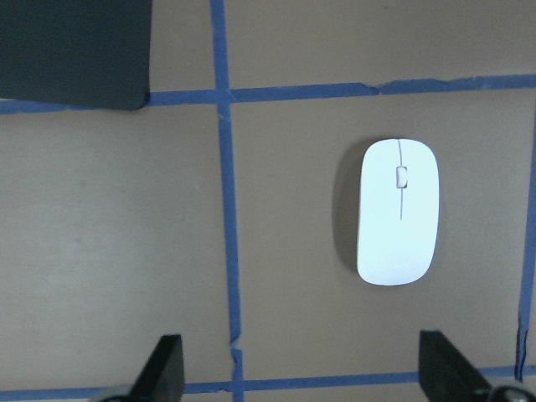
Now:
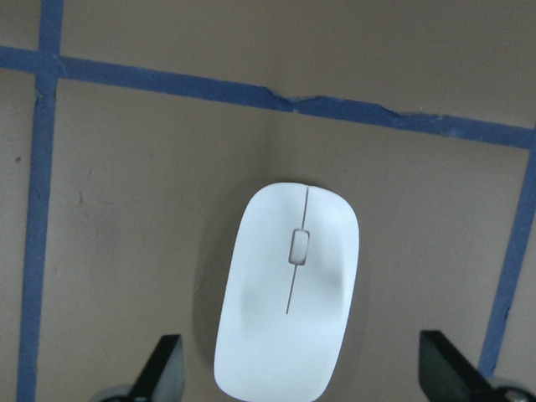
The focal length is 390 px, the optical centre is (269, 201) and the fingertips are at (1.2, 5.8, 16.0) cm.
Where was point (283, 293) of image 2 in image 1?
[396, 208]
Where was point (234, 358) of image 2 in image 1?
[371, 256]
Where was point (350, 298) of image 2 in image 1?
[438, 204]
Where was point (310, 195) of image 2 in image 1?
[401, 144]
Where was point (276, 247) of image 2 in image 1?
[387, 180]
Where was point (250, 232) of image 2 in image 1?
[369, 174]
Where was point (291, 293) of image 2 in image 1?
[401, 206]
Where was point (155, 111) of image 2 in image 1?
[293, 112]
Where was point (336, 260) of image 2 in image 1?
[425, 181]
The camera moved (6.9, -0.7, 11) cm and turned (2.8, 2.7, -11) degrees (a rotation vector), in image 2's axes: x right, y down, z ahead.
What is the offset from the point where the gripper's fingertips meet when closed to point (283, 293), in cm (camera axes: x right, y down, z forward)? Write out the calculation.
Same point in image 1: (396, 208)
Lens distortion: small
Corrected for the turn = (396, 208) rotated by (-2.8, -2.7, 11) degrees = (371, 249)
Shift in x = 371 - 283 = 88 px
Pixels from centre = 371 - 269 = 102 px
Depth = (focal length × move right - pixels from centre × move ahead) / shift = (390 × 6.9 - 102 × 11) / 88 = (2691 - 1122) / 88 = 1569 / 88 = 17.8 cm
Right of the camera = (x - centre x) × depth / focal length = (283 - 269) × 17.8 / 390 = 0.6 cm
Down from the camera = (y - centre y) × depth / focal length = (293 - 201) × 17.8 / 390 = 4.2 cm
Offset = (right, down, depth) - fingertips = (0.6, 4.2, 17.8) - (1.2, 5.8, 16.0) = (-0.6, -1.6, 1.8) cm
Between the fingers? no
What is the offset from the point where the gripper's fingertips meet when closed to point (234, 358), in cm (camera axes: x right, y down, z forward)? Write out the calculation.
Same point in image 1: (371, 256)
Lens distortion: small
Corrected for the turn = (371, 256) rotated by (-2.8, -2.7, 11) degrees = (338, 292)
Shift in x = 338 - 234 = 104 px
Pixels from centre = 338 - 269 = 69 px
Depth = (focal length × move right - pixels from centre × move ahead) / shift = (390 × 6.9 - 69 × 11) / 104 = (2691 - 759) / 104 = 1932 / 104 = 18.6 cm
Right of the camera = (x - centre x) × depth / focal length = (234 - 269) × 18.6 / 390 = -1.7 cm
Down from the camera = (y - centre y) × depth / focal length = (358 - 201) × 18.6 / 390 = 7.5 cm
Offset = (right, down, depth) - fingertips = (-1.7, 7.5, 18.6) - (1.2, 5.8, 16.0) = (-2.9, 1.7, 2.6) cm
Between the fingers? no
